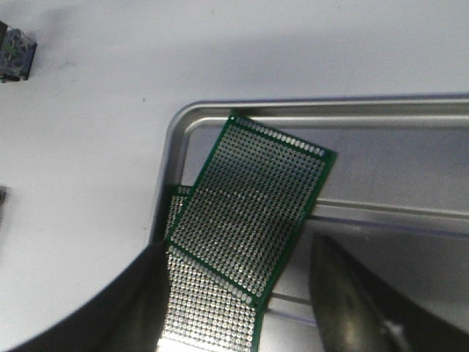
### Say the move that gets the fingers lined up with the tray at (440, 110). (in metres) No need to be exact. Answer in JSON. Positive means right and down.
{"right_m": 0.09, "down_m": -0.04}

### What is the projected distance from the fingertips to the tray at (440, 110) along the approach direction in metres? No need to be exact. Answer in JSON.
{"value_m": 0.06}

